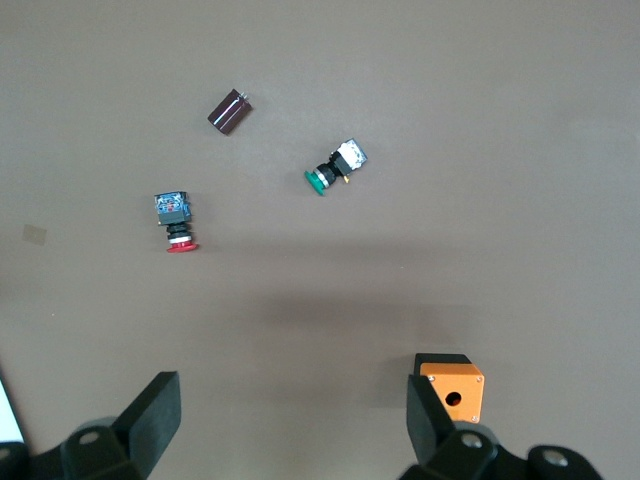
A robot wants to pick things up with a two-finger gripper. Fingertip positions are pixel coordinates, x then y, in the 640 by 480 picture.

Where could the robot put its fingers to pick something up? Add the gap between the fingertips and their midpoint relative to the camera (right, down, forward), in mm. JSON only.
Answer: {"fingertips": [[154, 219], [201, 209]], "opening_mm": 65, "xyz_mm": [-194, -36, 519]}

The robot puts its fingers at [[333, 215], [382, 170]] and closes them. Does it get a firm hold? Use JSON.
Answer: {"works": false, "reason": "misses"}

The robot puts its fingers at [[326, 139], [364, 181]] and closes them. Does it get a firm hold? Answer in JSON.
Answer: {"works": true}

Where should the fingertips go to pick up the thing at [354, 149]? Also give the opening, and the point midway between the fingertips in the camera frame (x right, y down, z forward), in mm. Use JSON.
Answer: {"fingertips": [[323, 150], [350, 187]], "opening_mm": 60, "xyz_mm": [19, -96, 513]}

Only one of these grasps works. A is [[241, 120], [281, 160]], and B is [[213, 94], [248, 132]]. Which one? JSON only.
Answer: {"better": "B", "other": "finger_hits_object"}

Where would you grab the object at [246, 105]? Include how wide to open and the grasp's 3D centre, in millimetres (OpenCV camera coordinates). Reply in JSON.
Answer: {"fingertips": [[216, 99], [245, 127]], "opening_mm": 51, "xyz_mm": [-118, -166, 500]}

